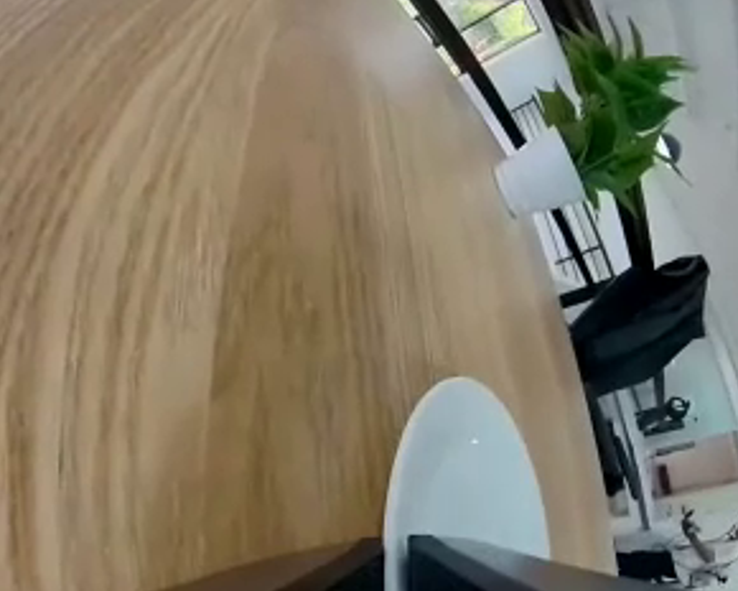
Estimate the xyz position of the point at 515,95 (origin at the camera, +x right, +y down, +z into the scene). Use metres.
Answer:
(2.388, -3.424, 6.006)

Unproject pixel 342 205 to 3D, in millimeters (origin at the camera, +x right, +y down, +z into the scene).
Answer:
(-11, -38, 161)

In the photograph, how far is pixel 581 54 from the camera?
0.409m

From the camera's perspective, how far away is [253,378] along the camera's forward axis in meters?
0.095

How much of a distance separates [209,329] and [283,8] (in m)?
0.194

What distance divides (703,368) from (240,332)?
6.038 metres

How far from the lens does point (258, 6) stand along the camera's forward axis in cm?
17.0

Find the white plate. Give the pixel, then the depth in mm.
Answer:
(464, 472), 143 mm

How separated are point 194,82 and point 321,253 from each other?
0.072 meters

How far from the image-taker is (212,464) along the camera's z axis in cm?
7.6

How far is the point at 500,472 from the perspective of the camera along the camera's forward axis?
16.0 cm

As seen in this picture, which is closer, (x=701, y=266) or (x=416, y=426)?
(x=416, y=426)

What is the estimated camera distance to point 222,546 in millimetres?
69

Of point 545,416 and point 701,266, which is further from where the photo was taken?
point 701,266

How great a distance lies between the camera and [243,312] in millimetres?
100

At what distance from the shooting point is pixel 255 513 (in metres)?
0.078

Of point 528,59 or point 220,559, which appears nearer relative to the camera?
point 220,559

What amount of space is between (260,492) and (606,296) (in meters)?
1.271
